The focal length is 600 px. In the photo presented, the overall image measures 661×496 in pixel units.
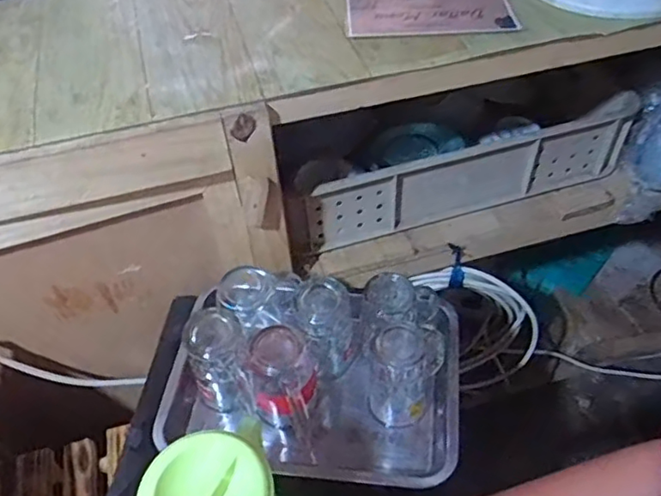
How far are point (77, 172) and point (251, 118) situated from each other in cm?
19.7

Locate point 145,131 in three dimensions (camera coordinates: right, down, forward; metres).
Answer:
(-0.203, -0.128, 0.664)

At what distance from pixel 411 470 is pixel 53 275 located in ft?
1.712

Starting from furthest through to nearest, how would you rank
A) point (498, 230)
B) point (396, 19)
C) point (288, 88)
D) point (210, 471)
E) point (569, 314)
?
point (569, 314)
point (498, 230)
point (396, 19)
point (288, 88)
point (210, 471)

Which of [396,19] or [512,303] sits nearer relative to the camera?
[396,19]

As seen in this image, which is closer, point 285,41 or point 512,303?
point 285,41

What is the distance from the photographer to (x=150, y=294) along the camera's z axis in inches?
35.52

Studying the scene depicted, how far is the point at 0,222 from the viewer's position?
697mm

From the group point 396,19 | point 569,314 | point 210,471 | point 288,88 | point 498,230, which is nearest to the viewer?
point 210,471

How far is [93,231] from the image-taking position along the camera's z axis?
0.759m

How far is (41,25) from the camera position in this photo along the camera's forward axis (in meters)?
0.814

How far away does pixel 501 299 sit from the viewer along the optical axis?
105.2 centimetres

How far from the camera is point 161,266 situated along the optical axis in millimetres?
858

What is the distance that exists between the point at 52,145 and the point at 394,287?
1.348 ft

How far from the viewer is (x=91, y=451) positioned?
0.858 m

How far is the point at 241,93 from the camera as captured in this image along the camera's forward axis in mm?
692

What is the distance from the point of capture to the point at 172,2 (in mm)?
836

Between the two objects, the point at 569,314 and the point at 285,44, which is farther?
the point at 569,314

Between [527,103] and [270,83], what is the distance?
24.20 inches

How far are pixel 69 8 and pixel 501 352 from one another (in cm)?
96.7

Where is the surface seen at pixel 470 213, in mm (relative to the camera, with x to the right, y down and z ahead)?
(234, -58, 1010)

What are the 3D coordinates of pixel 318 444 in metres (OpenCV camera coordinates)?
(-0.015, 0.239, 0.735)

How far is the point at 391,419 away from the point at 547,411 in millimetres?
969
